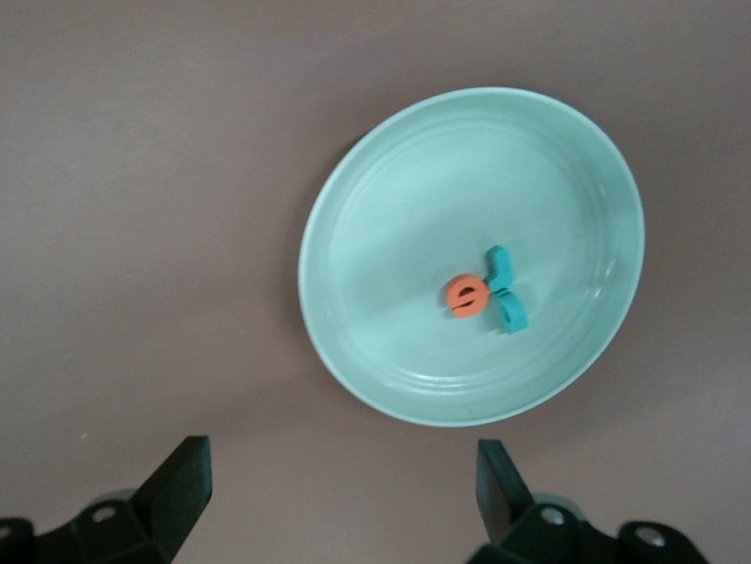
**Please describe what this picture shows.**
A pale green round plate holding one orange piece shaped like a letter e and some small teal pieces sits on a plain brownish surface, with two black gripper fingers at the bottom edge.

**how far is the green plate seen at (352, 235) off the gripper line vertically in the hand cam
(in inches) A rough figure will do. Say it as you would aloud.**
Up by three inches

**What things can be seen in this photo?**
A plate, small orange and teal pieces, black gripper fingers

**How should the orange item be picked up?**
Pinch it gently by its sides from above, without pushing its neighbours away.

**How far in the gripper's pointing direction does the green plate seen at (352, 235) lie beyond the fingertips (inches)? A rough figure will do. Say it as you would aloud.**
Four inches

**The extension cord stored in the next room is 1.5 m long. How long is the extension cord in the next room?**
1.5 m

